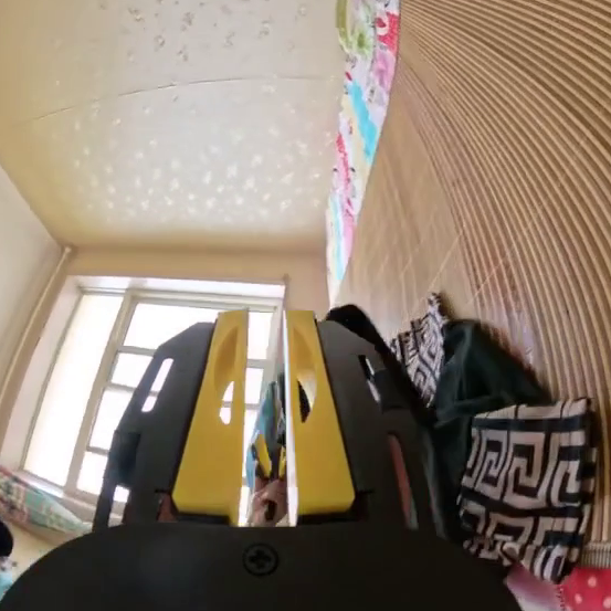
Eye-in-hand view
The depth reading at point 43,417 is 1.98 m.
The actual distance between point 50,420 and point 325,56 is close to 3.26 m.
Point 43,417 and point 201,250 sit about 2.08 m from each other.
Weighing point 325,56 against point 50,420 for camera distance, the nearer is point 325,56.
